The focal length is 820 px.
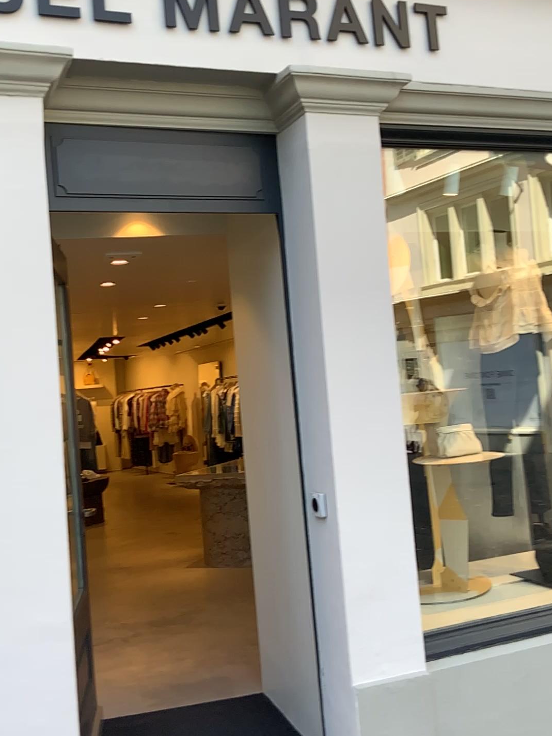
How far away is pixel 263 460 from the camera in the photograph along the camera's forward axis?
3.57m

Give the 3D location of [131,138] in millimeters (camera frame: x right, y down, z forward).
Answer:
(-524, -834, 2960)

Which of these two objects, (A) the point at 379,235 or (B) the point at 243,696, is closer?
(A) the point at 379,235

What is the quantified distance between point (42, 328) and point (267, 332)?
1.17 meters

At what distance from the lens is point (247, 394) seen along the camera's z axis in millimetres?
3610

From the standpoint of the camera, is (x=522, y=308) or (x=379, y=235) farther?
(x=522, y=308)

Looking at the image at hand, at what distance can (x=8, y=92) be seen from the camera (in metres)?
2.54

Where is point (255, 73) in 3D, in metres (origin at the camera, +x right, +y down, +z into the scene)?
(-0.07, -1.05, 2.90)

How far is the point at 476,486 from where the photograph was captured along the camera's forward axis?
159 inches

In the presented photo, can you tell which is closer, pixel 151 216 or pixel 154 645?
pixel 151 216

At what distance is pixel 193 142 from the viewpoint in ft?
10.0

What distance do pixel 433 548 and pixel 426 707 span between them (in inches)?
36.5

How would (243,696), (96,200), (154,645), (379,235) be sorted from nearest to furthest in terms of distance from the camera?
(96,200), (379,235), (243,696), (154,645)

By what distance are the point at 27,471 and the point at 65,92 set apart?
1.30 metres

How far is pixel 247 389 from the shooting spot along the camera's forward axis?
3.61 m

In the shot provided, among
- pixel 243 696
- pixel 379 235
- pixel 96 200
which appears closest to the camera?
pixel 96 200

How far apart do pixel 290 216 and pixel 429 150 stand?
2.32ft

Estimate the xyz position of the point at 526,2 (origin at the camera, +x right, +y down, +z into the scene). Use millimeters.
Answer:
(1045, -1522, 3426)

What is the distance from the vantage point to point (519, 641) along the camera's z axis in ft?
10.7

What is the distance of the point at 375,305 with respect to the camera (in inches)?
121

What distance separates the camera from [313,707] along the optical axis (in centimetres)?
321

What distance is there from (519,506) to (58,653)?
3014 millimetres

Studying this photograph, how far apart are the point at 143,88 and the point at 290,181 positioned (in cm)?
65
